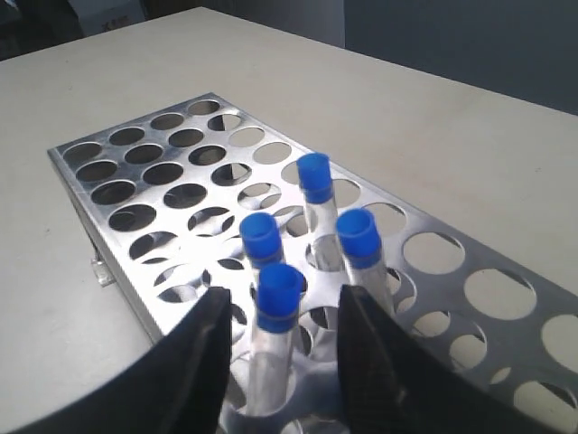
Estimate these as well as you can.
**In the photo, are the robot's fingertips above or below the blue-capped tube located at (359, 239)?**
below

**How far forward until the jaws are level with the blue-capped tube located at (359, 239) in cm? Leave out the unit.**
0.9

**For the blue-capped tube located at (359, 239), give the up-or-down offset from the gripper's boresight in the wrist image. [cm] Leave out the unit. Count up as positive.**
1.8

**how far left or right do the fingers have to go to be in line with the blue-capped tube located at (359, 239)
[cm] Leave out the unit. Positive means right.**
2.1

